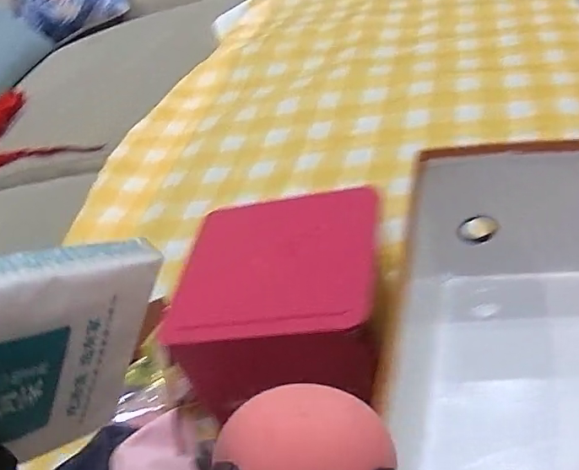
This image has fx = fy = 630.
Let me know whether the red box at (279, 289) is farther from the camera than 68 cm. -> nope
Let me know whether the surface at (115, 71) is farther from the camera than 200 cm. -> nope
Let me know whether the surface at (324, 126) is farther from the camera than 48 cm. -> yep
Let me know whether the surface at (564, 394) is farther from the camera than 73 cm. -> nope
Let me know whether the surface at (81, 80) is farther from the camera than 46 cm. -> yep
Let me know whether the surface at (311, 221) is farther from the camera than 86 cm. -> nope
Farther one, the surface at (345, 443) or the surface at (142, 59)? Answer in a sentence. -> Seen from the camera, of the surface at (345, 443) and the surface at (142, 59) the further one is the surface at (142, 59).
